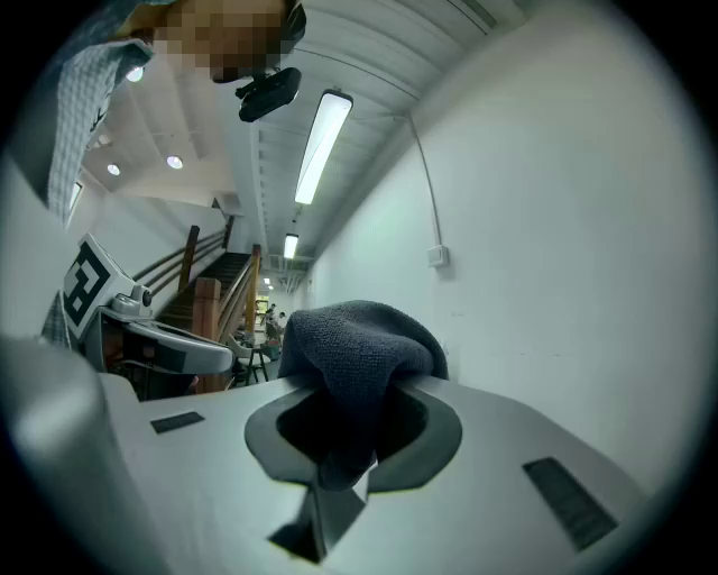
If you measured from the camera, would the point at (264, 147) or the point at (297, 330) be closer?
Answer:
the point at (297, 330)
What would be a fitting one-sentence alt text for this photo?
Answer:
Fisheye view from a gripper holding a dark cloth in a white room with a staircase in the background.
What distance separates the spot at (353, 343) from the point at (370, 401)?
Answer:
0.1 feet
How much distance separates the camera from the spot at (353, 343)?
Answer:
0.3 feet
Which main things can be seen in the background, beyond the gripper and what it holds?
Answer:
Staircase, ceiling lights, white walls, a chair
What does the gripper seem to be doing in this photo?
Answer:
It seems to be gripping and handling a piece of fabric.
